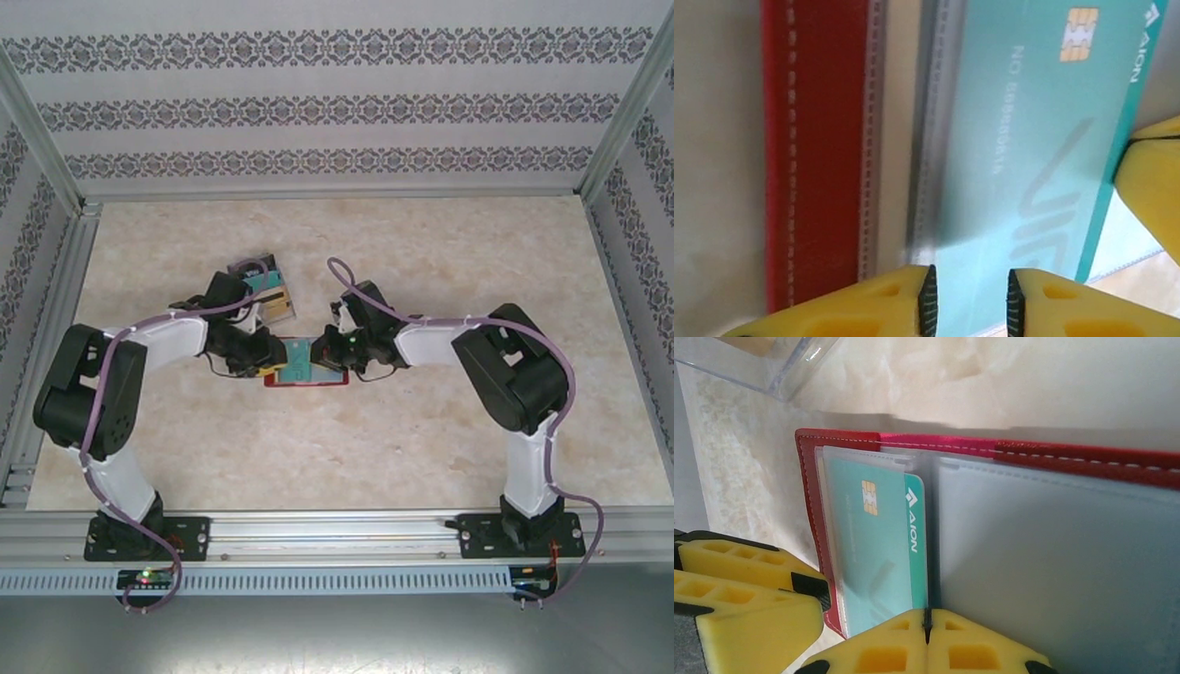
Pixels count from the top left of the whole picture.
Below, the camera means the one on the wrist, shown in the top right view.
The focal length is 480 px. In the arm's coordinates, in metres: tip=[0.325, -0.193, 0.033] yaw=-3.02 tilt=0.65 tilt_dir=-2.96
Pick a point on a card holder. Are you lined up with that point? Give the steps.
Card holder: at (820, 63)
Spot straight below the gripper: (940, 257)
Error right in the picture ≈ -0.020 m
Error up in the picture ≈ 0.048 m
Picture right, in the arm's axes = (cos(yaw), sin(yaw)) = (cos(-3.02), sin(-3.02)) = (-0.993, -0.121)
Picture up, in the arm's axes = (-sin(yaw), cos(yaw)) = (0.121, -0.993)
Move = error right * picture right + error up * picture up = -0.020 * (-0.993, -0.121) + 0.048 * (0.121, -0.993) = (0.026, -0.045) m
New position = tip + move = (0.325, -0.193) + (0.026, -0.045) = (0.351, -0.238) m
Length of the move = sqrt(0.026^2 + (-0.045)^2) = 0.052 m
Lined up (within 0.02 m)? 0.052 >= 0.02, so no
